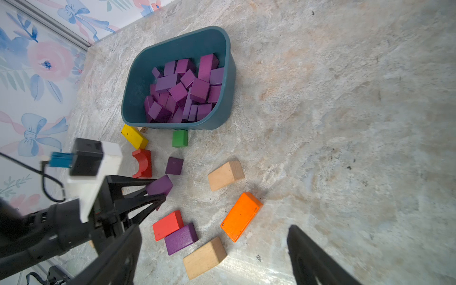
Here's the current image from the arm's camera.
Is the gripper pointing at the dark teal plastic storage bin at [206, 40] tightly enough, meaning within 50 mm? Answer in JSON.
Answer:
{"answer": false}
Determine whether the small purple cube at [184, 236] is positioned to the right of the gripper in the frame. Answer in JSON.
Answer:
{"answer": false}
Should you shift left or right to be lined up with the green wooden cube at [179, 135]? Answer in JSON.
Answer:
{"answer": "left"}
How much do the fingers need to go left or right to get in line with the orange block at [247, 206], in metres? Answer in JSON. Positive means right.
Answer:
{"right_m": 0.043}
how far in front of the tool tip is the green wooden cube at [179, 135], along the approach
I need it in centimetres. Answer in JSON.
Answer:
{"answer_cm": 24.5}
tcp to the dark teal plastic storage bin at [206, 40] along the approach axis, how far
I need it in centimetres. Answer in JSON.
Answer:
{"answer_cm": 26.7}
